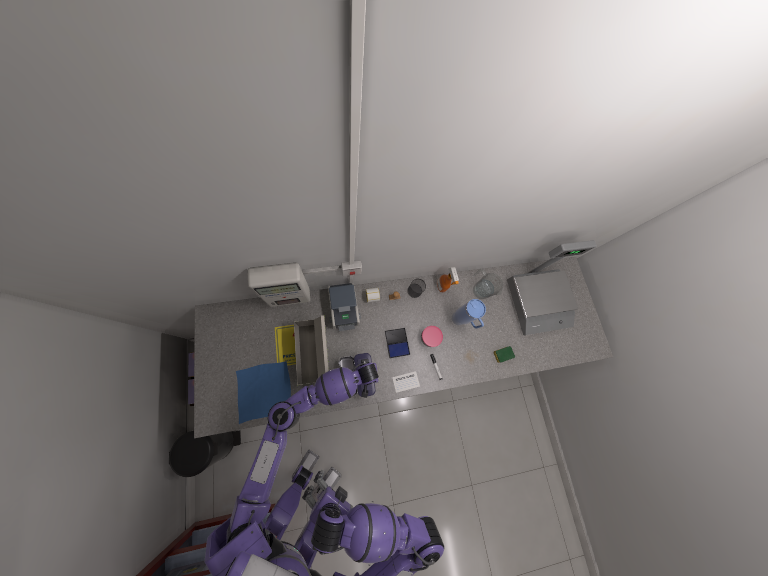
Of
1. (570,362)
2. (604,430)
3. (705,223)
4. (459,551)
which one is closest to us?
(705,223)

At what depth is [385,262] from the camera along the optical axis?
4.542 feet

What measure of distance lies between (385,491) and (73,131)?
2.453 meters

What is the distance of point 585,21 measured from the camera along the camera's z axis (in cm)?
48.3

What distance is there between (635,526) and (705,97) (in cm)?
223.8

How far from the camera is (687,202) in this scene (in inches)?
50.56

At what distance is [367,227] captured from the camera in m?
1.028

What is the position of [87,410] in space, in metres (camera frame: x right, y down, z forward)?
(-1.298, 0.536, 1.300)

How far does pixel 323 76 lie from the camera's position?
0.496 m

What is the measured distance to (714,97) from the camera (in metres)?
0.704

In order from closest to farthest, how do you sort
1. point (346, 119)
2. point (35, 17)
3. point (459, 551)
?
point (35, 17), point (346, 119), point (459, 551)

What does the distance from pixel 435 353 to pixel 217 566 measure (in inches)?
44.53

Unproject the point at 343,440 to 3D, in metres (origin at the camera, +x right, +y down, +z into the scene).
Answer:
(-0.302, 1.138, 2.216)

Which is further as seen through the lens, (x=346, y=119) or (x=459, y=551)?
(x=459, y=551)

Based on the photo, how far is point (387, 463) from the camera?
2204 millimetres

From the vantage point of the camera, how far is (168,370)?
6.322 ft

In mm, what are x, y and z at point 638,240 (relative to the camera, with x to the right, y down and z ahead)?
(1294, -242, 1509)

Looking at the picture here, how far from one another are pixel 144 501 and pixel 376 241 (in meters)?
1.844

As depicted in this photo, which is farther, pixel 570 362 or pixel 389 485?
pixel 389 485

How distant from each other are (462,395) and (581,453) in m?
0.868

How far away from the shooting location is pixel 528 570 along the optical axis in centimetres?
210.8

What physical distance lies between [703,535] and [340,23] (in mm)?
2397

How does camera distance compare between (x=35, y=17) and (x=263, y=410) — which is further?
(x=263, y=410)
